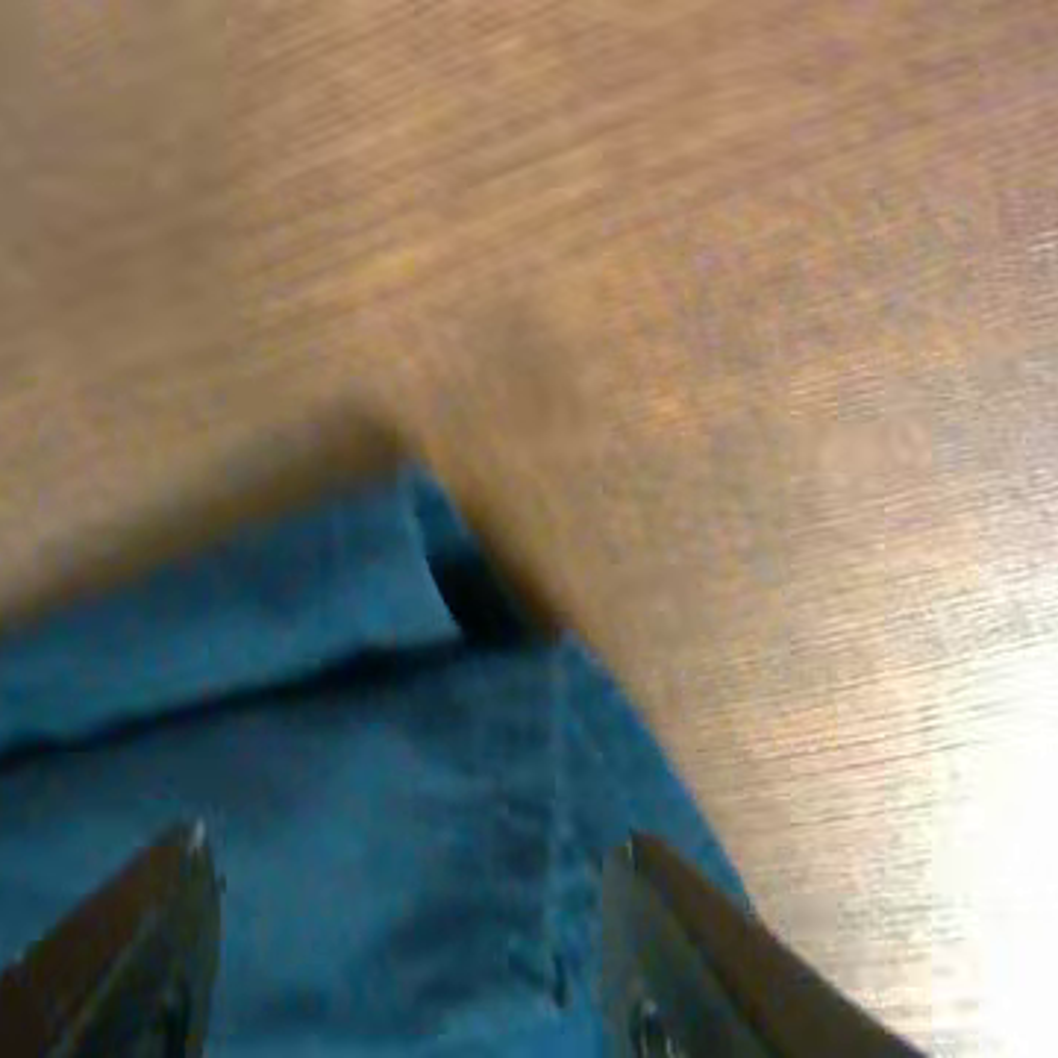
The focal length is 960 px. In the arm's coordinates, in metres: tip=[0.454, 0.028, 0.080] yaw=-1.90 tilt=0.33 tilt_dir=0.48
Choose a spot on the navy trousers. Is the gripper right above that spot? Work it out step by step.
Navy trousers: pixel (327, 794)
Spot straight below the gripper: (518, 625)
Gap right in the picture: about -0.035 m
Gap up in the picture: about -0.035 m
Picture right, in the arm's axes = (cos(yaw), sin(yaw)) = (cos(-1.90), sin(-1.90)) = (-0.323, -0.946)
Picture up, in the arm's axes = (-sin(yaw), cos(yaw)) = (0.946, -0.323)
Move = gap right * picture right + gap up * picture up = -0.035 * (-0.323, -0.946) + (-0.035) * (0.946, -0.323) = (-0.022, 0.044) m
Target = tip + move = (0.454, 0.028) + (-0.022, 0.044) = (0.432, 0.072) m
Length of the move = sqrt((-0.022)^2 + 0.044^2) = 0.049 m
Lined up (within 0.02 m)? 0.049 >= 0.02, so no
